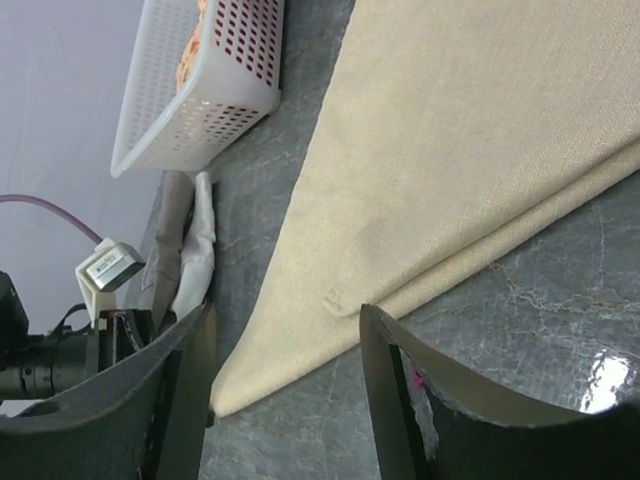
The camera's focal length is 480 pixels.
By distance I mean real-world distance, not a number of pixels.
(1) How far is it from point column 495, row 406 over to point column 57, row 115?
Solution: 0.811 m
(2) Estimate how far from the lens point column 57, row 115 is.
Solution: 0.720 m
(3) Is point column 430, row 124 more than 0.16 m from where the picture was taken?
Solution: yep
(4) Give me the depth of point column 274, row 91.
Solution: 0.477 m
(5) Is it point column 495, row 406 or point column 193, row 325 that's closer to the camera?
Solution: point column 495, row 406
(6) 0.48 m: is point column 612, row 360 farther than that from the camera?
Solution: nope
(7) Find the depth of point column 413, row 63.
Solution: 0.337 m
